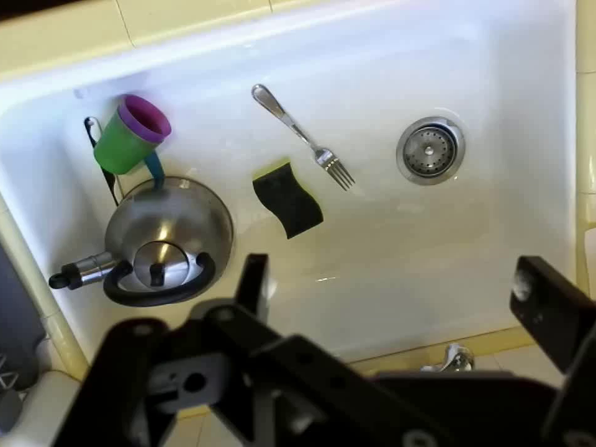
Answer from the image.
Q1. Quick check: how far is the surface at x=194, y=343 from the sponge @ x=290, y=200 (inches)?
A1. 24.6 inches

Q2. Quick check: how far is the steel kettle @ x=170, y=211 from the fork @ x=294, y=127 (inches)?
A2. 8.9 inches

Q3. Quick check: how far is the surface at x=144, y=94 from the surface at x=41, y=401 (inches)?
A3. 17.4 inches

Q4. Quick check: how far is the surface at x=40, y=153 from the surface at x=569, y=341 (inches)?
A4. 26.9 inches

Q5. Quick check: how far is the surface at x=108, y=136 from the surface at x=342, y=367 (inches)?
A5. 25.3 inches

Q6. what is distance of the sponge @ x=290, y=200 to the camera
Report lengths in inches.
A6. 28.9 inches

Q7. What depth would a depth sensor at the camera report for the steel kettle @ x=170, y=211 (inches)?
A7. 25.7 inches

